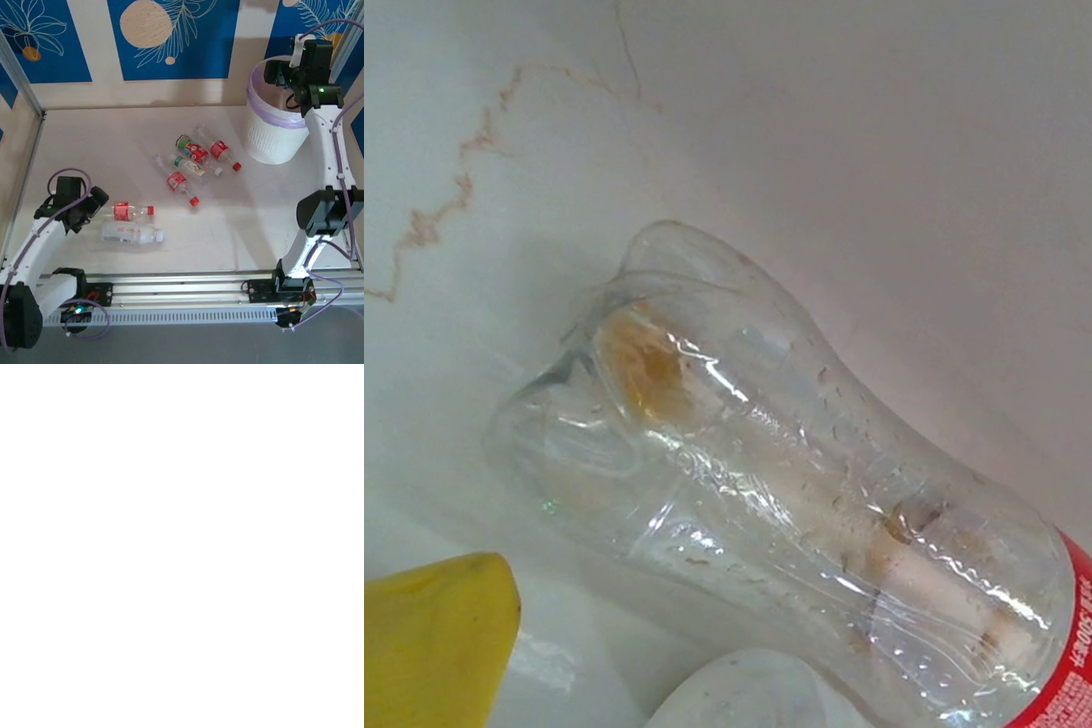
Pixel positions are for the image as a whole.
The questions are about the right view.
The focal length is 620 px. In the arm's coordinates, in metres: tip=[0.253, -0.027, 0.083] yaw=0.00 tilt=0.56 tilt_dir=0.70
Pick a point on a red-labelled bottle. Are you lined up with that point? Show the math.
Red-labelled bottle: pixel (828, 528)
Spot straight below the gripper: (777, 539)
Error right in the image ≈ 0.010 m
Error up in the image ≈ 0.000 m
Image right, in the arm's axes = (cos(yaw), sin(yaw)) = (cos(0.00), sin(0.00)) = (1.000, 0.000)
Image up, in the arm's axes = (-sin(yaw), cos(yaw)) = (0.000, 1.000)
Move = error right · image right + error up · image up = 0.010 · (1.000, 0.000) + 0.000 · (0.000, 1.000) = (0.010, 0.000) m
Target = tip + move = (0.253, -0.027) + (0.010, 0.000) = (0.263, -0.027) m
Length of the move = √(0.010² + 0.000²) = 0.010 m
Lined up (within 0.02 m)? 0.010 < 0.02, so yes
